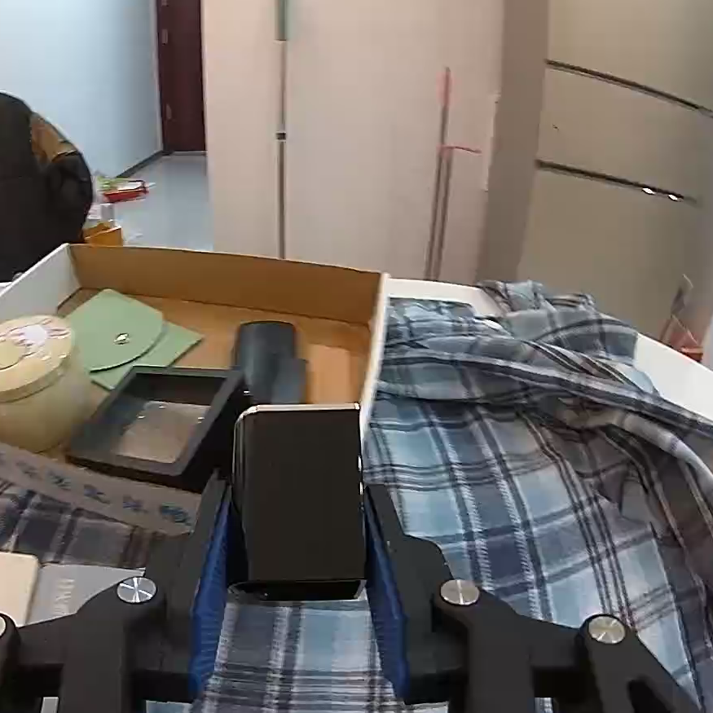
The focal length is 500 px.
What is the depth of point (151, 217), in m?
2.745
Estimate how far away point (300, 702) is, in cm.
14.6
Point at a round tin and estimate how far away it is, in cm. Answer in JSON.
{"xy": [23, 387], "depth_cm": 21.2}
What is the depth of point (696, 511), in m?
0.172
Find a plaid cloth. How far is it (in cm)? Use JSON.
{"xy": [577, 477], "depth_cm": 22.5}
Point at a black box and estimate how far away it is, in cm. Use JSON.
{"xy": [297, 493], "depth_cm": 10.4}
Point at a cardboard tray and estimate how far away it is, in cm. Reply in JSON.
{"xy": [163, 509], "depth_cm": 18.7}
